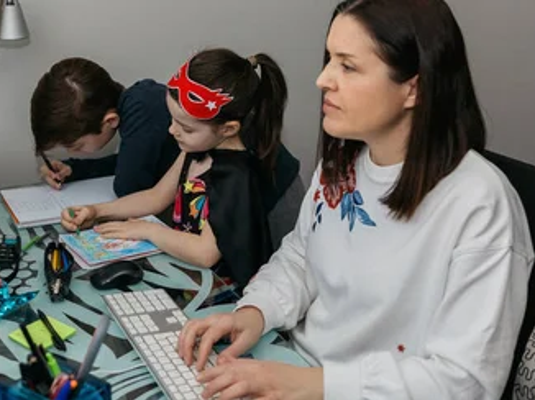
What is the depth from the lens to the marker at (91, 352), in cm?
83.4
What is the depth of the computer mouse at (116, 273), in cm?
133.4
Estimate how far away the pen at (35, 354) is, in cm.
85.2
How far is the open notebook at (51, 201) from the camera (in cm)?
176.9
